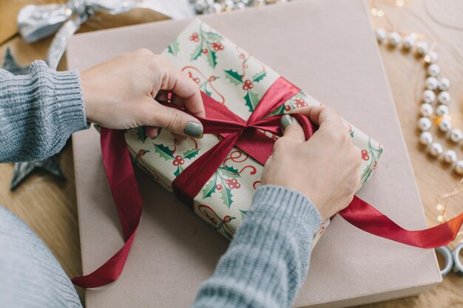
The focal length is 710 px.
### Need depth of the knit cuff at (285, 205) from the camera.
26.5 inches.

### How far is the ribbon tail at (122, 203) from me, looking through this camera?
32.4 inches.

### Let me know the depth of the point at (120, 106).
30.0 inches.

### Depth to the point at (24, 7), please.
38.4 inches.

